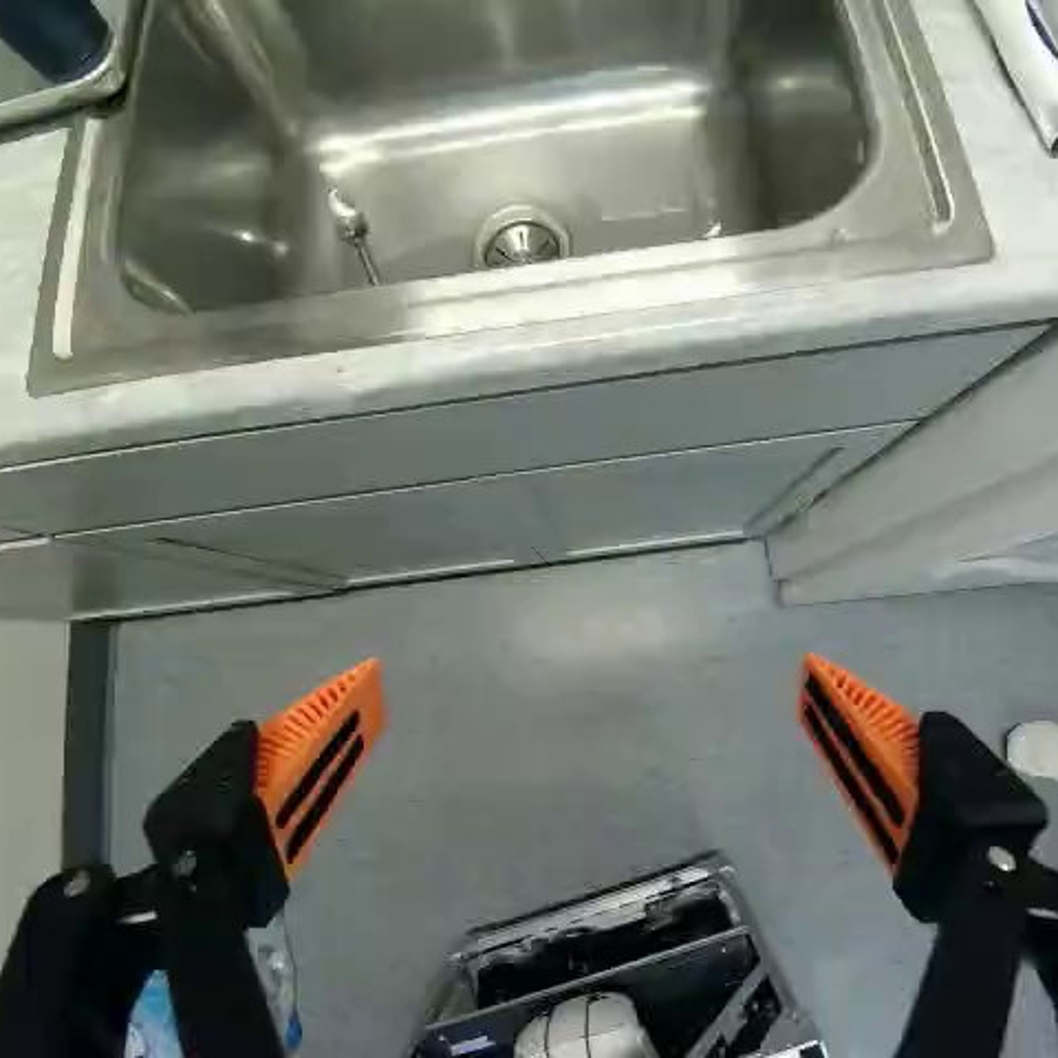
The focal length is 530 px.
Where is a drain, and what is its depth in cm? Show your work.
Position in the image: (519, 236)
Edge pixels: (477, 241), (562, 231)
Span in the image = sqrt((562 - 477)^2 + (241 - 231)^2) = 86 px
Actual span ≈ 9.7 cm
Depth = focal length * actual span / span in the image = 530 * 9.7 / 86 = 59.8 cm
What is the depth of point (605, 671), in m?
1.16
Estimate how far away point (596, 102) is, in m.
0.59
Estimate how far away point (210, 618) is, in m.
1.23
